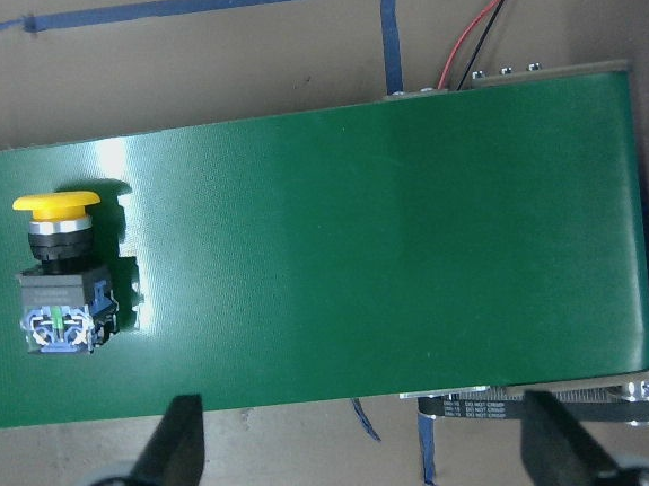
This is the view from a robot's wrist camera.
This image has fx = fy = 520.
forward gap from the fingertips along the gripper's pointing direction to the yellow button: 10.5 centimetres.
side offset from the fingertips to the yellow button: 14.5 centimetres left.
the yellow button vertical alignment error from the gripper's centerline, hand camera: 5.1 centimetres up.
